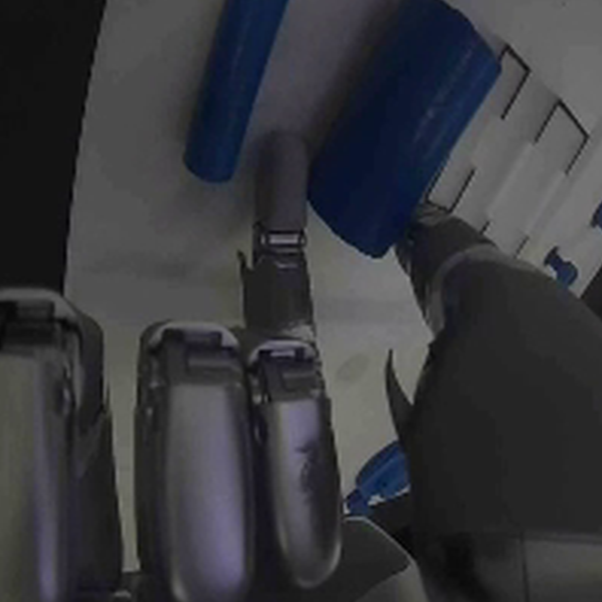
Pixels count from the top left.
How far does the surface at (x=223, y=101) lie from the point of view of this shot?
94 mm

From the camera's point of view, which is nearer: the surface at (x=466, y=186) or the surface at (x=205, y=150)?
The surface at (x=205, y=150)

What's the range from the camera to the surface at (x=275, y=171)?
112 mm

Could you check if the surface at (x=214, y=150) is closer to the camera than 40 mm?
No

